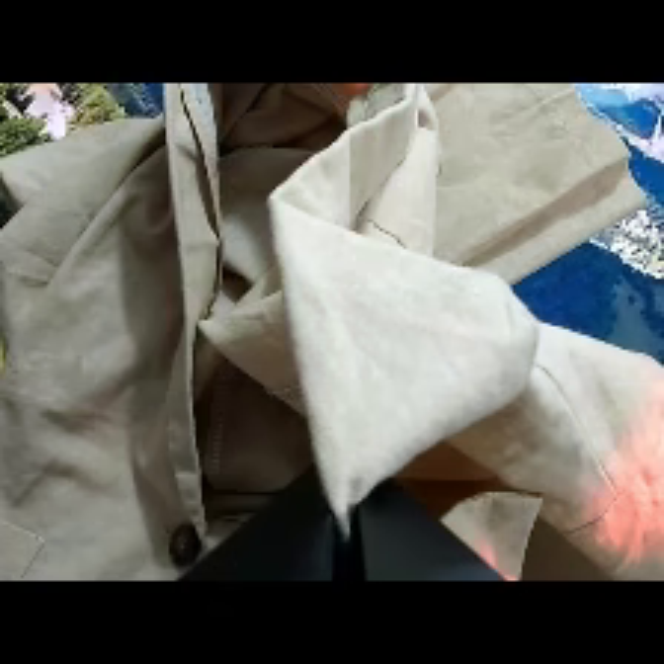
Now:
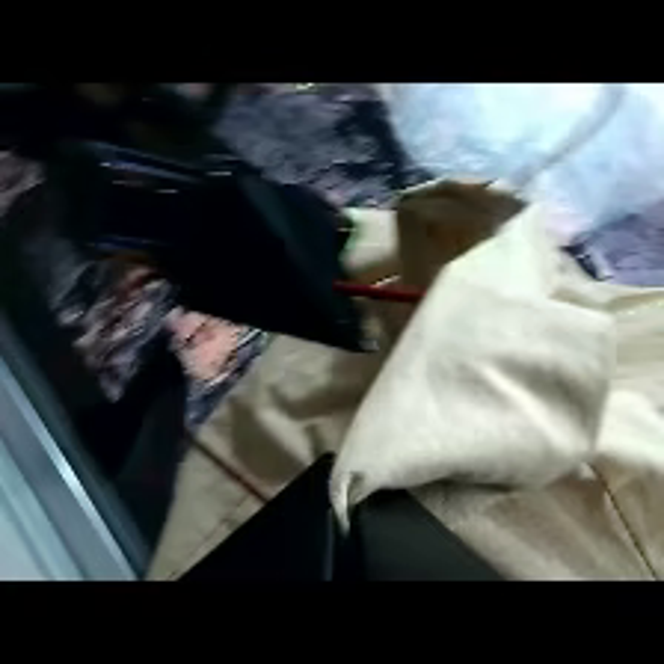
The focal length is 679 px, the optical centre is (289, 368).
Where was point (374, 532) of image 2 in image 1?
on the gripper
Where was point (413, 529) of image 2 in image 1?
on the gripper
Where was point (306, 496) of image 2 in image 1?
on the gripper
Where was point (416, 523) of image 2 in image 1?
on the gripper
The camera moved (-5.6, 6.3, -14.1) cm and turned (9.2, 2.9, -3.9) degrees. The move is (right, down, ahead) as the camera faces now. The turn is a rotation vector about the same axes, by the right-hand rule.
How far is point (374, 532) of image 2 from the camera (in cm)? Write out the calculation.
Same point in image 1: it moves with the camera, so can't triangulate
Estimated depth ≈ 12.0 cm
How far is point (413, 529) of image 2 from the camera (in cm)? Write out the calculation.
Same point in image 1: it moves with the camera, so can't triangulate
Estimated depth ≈ 12.1 cm
